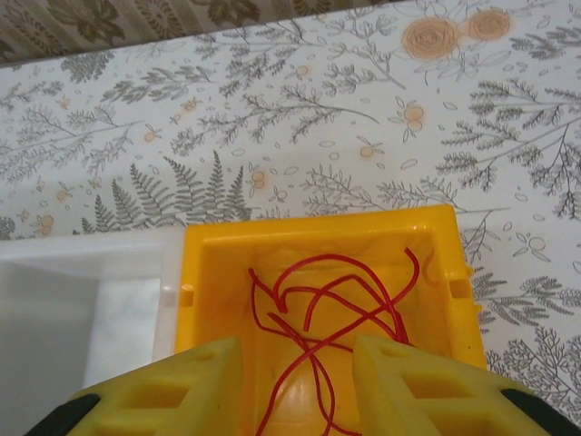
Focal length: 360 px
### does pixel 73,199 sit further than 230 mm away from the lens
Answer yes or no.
Yes

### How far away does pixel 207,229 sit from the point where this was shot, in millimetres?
Roughly 164 mm

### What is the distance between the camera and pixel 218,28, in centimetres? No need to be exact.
Roughly 33 cm

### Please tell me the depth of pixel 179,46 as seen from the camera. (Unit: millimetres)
Roughly 317 mm

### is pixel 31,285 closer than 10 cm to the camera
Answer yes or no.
No

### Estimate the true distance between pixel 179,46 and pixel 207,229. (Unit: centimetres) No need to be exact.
Roughly 23 cm

